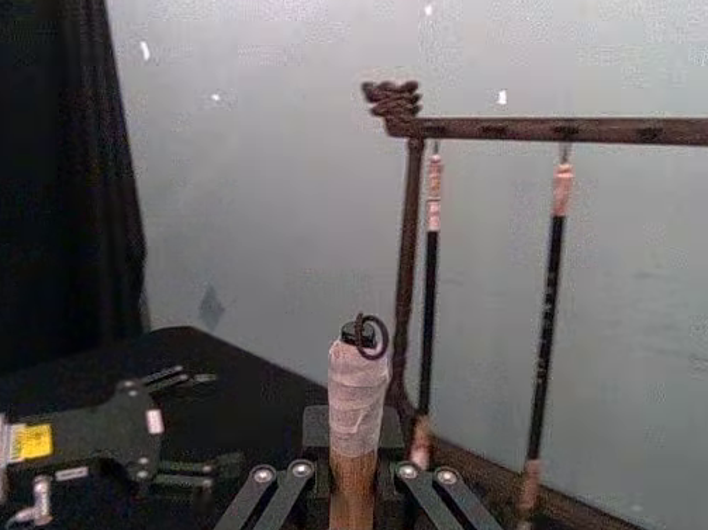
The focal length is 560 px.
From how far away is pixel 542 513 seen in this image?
1.193 ft

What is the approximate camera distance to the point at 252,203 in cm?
76.0

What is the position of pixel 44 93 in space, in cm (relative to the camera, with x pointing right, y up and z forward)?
(-51.4, 28.5, 88.0)

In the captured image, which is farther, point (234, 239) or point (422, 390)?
point (234, 239)

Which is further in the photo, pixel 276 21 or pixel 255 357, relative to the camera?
pixel 255 357

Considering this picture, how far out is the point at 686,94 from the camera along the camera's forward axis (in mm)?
408

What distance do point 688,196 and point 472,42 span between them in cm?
22.3

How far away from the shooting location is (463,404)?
0.595 m

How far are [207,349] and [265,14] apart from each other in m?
0.483

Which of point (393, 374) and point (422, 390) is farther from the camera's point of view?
point (393, 374)

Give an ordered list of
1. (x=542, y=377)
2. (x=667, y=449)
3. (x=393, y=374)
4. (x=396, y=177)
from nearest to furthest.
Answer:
(x=542, y=377) < (x=393, y=374) < (x=667, y=449) < (x=396, y=177)

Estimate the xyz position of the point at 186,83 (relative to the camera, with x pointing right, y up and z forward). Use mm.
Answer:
(-249, 270, 803)

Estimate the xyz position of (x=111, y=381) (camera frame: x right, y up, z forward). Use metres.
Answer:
(-0.327, -0.158, 0.735)

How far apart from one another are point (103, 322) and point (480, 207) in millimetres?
730

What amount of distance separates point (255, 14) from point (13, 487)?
0.576 metres

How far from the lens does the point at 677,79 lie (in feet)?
1.342

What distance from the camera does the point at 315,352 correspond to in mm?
733

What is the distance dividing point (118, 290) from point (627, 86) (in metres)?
0.855

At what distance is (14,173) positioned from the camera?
86.4 cm

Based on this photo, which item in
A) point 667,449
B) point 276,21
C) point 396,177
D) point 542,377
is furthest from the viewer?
point 276,21

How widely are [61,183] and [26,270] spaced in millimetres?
159

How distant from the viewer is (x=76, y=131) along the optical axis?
0.917 meters

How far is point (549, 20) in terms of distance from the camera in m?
0.457
